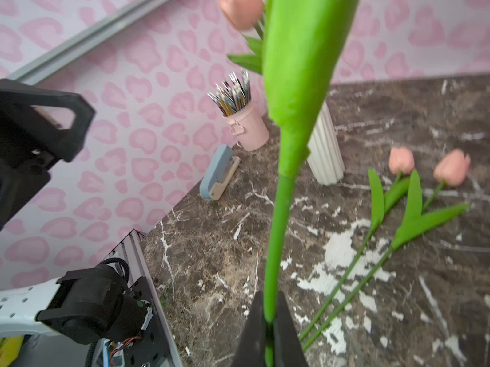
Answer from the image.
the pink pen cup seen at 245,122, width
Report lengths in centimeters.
Maybe 8.6 cm.
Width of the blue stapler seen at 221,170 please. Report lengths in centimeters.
That'd be about 6.4 cm.
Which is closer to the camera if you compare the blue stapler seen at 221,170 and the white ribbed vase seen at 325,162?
Going with the white ribbed vase.
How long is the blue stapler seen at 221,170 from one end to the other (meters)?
It's 0.147 m long.
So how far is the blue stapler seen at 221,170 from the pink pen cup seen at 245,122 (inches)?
That's roughly 5.5 in.
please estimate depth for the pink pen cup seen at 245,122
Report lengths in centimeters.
Looks like 55.4 cm.
